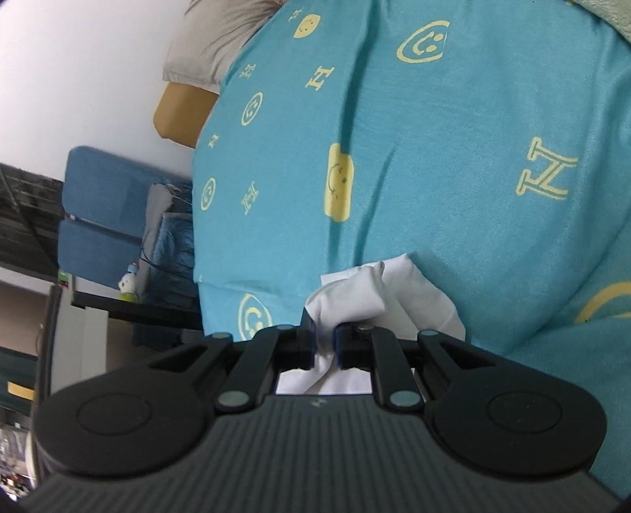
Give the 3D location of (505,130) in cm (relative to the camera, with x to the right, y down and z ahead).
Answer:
(12.8, -8.0, 16.3)

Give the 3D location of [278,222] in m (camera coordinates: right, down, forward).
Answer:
(-0.048, -0.027, 0.336)

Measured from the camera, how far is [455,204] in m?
0.178

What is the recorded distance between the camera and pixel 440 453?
3.9 centimetres

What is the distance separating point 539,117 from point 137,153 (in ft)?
4.372

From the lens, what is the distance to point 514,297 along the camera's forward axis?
12.8 centimetres

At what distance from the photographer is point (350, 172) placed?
258mm

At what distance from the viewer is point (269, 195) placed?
0.372m

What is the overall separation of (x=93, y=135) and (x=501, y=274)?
4.530 feet

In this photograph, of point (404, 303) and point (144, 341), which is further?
point (144, 341)

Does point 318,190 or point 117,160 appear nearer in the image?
point 318,190

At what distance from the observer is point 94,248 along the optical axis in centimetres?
116.3

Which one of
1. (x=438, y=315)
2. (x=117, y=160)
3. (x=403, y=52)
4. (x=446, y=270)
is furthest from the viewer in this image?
(x=117, y=160)

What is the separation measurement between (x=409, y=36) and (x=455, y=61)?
0.295 ft

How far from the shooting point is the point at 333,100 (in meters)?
0.311

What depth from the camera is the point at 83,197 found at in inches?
39.79

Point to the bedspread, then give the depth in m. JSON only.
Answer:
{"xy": [434, 178], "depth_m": 0.196}

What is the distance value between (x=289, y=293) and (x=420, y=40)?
0.305 meters
